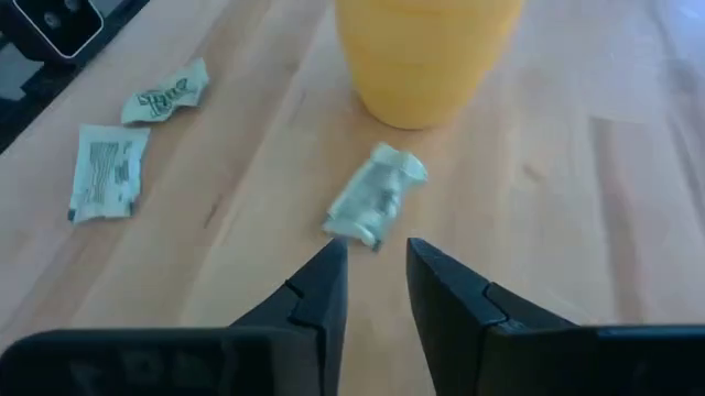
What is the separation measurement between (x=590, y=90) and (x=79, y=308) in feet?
0.957

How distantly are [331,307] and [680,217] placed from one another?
0.191 meters

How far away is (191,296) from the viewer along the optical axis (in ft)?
0.503

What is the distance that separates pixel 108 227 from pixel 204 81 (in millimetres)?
101

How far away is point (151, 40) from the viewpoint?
252 mm

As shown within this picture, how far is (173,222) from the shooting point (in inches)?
6.81

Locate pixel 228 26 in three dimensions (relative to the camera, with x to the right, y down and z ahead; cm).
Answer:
(-8.8, -12.3, 25.8)

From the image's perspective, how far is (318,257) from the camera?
8.8cm

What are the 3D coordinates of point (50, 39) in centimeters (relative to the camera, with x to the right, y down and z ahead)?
(-17.6, -9.3, 20.9)

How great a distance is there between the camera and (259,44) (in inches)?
9.70

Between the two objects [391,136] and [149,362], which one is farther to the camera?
[391,136]

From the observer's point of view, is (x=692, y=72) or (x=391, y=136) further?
(x=692, y=72)

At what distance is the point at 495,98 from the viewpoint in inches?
8.41

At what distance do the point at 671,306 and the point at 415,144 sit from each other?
0.131 metres

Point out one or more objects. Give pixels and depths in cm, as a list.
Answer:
- orange cup (424, 51): 14.6 cm
- crumpled sachet (379, 199): 17.0 cm

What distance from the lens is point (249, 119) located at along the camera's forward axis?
20.9 cm

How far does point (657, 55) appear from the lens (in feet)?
0.758

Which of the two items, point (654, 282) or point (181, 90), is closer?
point (654, 282)
